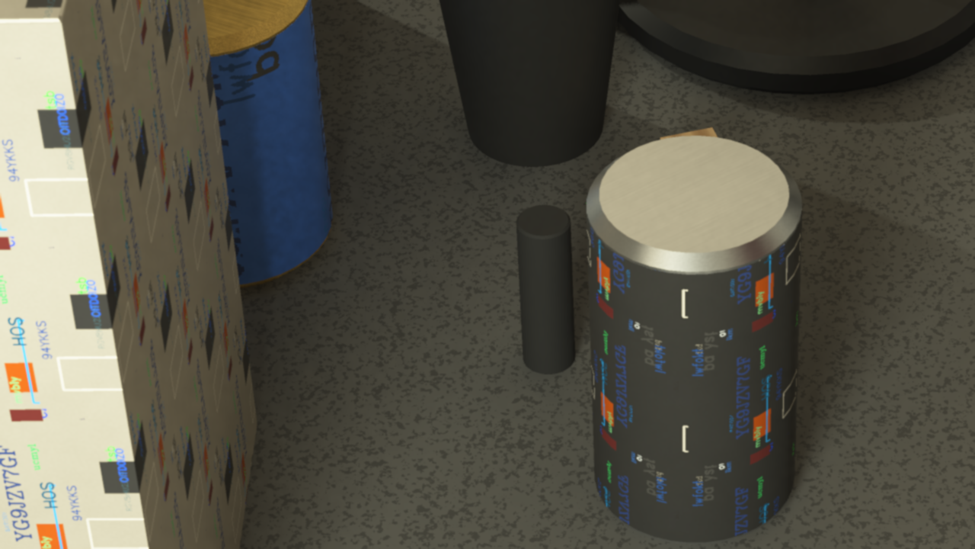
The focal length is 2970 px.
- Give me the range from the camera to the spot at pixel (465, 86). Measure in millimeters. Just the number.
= 1110
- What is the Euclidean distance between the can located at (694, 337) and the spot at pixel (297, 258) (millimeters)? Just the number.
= 217
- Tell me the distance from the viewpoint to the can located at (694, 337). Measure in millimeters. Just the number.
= 901
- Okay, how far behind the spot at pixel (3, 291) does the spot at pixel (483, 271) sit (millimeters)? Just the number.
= 333
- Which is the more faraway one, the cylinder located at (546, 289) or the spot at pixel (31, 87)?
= cylinder located at (546, 289)
